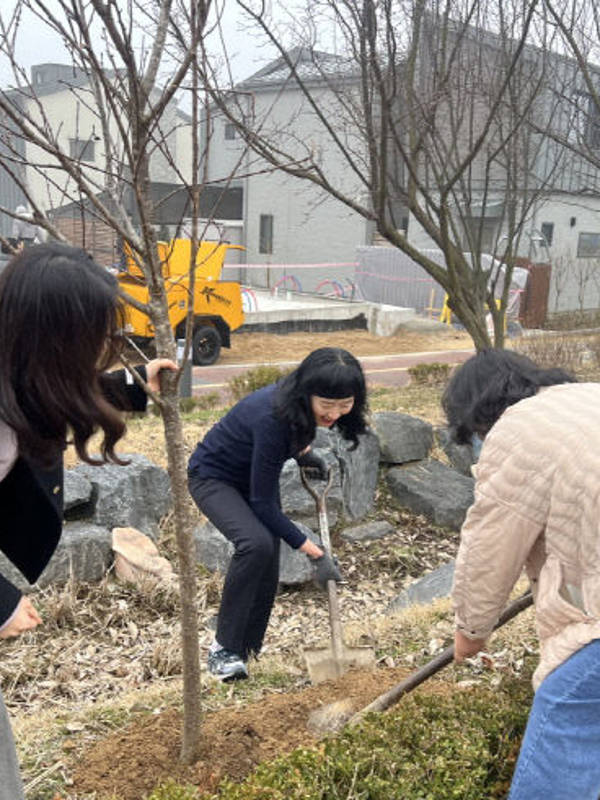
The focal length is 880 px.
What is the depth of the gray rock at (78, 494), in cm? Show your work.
Opposite edges: (76, 469), (76, 519)
Actual span ≈ 31.1 cm
Apparent span = 519 - 469 = 50 px
Depth = focal length × actual span / apparent span = 880 × 31.1 / 50 = 547.4 cm
